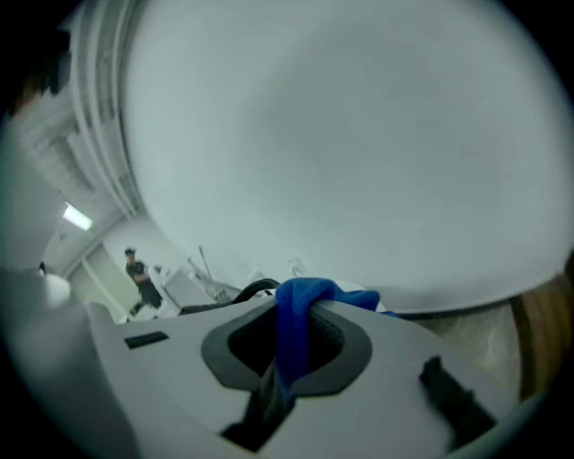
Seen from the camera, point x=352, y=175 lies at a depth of 26.9 centimeters.
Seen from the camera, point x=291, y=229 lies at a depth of 46.6 centimeters.
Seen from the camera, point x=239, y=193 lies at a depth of 47.7 centimeters.
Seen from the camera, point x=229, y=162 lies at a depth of 40.7 centimeters.
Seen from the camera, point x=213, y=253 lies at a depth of 101.8 centimeters.
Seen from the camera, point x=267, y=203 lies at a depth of 44.4 centimeters.
